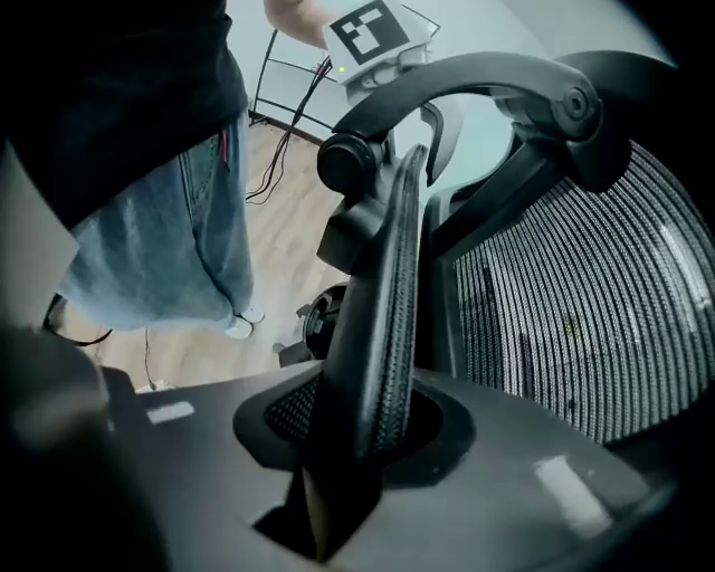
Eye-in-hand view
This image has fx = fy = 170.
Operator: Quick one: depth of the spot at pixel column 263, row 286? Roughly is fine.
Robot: 93 cm
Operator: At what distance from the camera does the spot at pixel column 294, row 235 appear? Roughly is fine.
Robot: 115 cm
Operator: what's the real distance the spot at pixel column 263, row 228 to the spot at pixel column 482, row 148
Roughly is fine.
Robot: 229 cm
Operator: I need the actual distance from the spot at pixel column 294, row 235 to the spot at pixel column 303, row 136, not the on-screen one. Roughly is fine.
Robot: 158 cm
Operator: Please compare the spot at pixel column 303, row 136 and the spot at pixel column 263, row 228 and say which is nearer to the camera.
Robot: The spot at pixel column 263, row 228
